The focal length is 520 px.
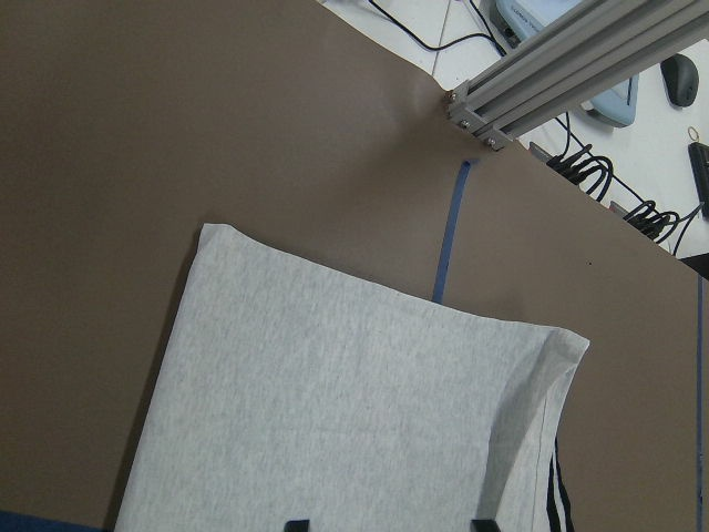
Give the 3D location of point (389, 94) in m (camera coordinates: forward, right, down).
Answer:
(0.439, 0.029, -0.149)

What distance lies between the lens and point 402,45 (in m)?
0.613

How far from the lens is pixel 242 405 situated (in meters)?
0.316

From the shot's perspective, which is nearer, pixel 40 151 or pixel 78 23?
pixel 40 151

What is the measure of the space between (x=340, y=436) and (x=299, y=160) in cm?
19.7

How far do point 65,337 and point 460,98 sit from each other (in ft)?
1.172

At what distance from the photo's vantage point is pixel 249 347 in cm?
32.7

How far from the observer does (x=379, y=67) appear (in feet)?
1.441

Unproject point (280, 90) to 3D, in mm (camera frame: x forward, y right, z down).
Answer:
(382, -55, -133)

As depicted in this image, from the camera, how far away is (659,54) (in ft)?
1.144

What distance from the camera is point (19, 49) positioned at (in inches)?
11.58

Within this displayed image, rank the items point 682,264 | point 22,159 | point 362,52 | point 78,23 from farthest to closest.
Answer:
point 682,264
point 362,52
point 78,23
point 22,159

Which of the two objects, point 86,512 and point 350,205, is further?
point 350,205

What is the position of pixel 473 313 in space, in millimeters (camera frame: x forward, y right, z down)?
(439, 101, 37)

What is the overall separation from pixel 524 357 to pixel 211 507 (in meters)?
0.288

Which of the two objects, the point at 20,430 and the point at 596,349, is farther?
the point at 596,349

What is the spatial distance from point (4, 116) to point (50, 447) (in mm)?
180

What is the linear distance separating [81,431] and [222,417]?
0.245 ft

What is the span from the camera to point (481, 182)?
477 millimetres

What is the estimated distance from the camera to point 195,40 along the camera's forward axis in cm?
35.4

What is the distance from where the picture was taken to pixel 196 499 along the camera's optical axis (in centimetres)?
29.1

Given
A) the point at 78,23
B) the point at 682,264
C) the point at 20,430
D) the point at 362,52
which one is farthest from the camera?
the point at 682,264

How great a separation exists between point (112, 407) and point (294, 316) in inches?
4.76
